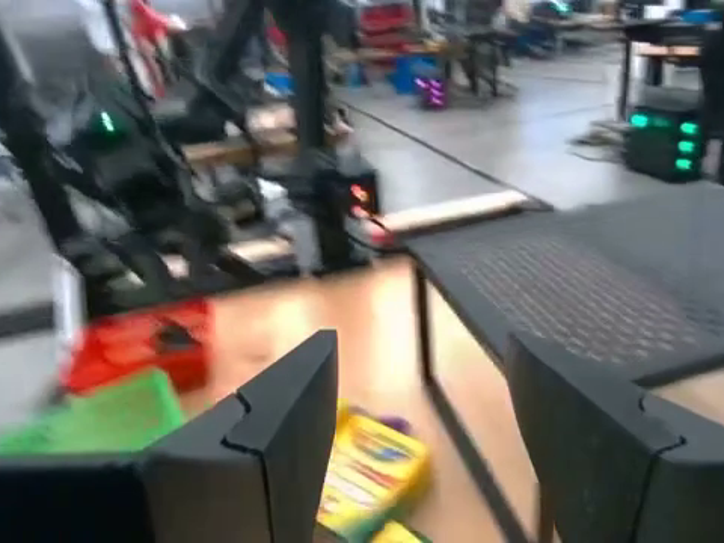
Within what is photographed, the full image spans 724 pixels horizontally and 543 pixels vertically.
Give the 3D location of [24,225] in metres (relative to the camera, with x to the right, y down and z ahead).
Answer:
(-2.807, -0.383, 4.176)

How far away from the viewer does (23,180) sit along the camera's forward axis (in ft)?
2.091

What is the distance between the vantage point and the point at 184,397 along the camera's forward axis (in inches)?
21.36

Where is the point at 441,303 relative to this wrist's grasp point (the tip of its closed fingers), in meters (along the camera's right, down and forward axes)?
(0.089, 0.025, 0.531)

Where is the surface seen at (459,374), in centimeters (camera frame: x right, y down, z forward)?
(10.2, 10.8, 51.0)

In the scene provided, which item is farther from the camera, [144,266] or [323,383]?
[144,266]

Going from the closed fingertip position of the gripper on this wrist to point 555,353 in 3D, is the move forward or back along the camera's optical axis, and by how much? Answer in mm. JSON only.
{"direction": "back", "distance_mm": 19}

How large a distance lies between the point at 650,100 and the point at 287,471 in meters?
3.925

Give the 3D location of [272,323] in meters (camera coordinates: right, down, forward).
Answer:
(-0.119, 0.069, 0.660)

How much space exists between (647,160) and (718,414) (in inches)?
134.97

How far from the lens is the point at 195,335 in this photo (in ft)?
1.977

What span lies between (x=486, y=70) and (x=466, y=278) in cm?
619.9

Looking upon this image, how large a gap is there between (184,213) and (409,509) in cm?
33.6

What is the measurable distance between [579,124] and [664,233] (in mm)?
4735

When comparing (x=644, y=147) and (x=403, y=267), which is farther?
(x=644, y=147)

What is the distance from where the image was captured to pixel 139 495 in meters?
0.035

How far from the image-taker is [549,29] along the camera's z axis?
5889 mm

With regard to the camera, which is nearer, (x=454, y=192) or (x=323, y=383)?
(x=323, y=383)

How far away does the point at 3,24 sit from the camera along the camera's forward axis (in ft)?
1.958

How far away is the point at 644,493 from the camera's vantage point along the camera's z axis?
0.059 m

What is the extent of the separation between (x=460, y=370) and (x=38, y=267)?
354.1 cm

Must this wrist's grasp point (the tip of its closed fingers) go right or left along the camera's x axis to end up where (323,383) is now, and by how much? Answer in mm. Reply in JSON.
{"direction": "left", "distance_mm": 22}

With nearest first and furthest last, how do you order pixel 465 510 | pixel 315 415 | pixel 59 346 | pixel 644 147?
pixel 315 415
pixel 465 510
pixel 59 346
pixel 644 147

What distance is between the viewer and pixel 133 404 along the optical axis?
48.7 cm

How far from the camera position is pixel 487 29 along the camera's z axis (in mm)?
5692

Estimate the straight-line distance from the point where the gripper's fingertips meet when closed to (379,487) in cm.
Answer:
28.0

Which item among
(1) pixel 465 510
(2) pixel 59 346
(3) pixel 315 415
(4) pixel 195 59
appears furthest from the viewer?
(2) pixel 59 346
